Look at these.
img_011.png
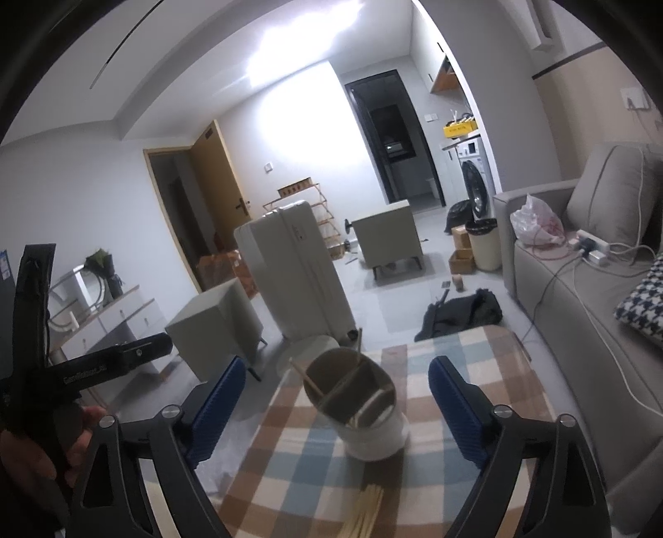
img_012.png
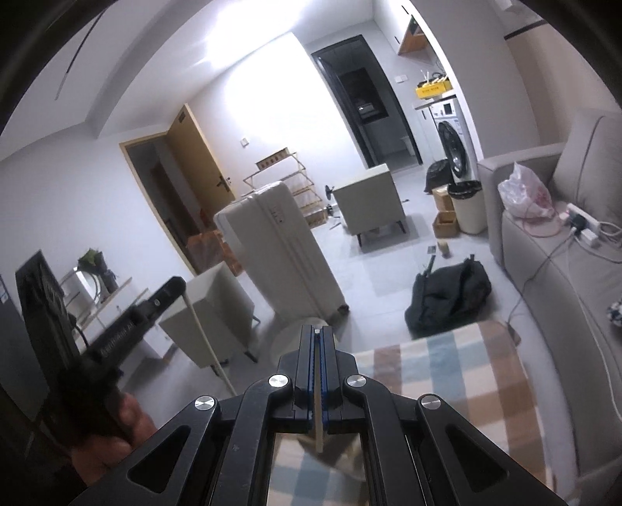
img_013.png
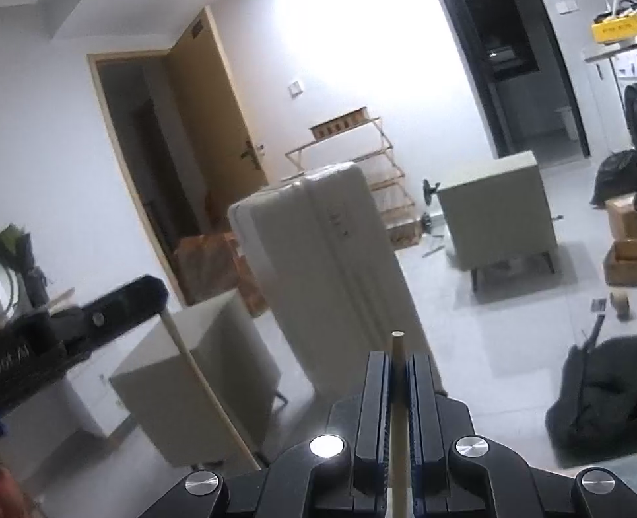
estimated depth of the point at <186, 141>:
3.2 meters.
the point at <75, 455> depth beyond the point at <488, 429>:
0.7 meters.
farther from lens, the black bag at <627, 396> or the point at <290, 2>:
The point at <290, 2>.
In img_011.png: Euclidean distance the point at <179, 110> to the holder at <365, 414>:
3.1 meters.
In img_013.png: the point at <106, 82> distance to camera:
2.6 meters.
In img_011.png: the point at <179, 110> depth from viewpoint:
1.8 meters.
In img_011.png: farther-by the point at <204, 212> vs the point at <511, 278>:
2.1 meters.
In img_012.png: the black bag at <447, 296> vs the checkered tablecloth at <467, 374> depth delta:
0.5 meters.
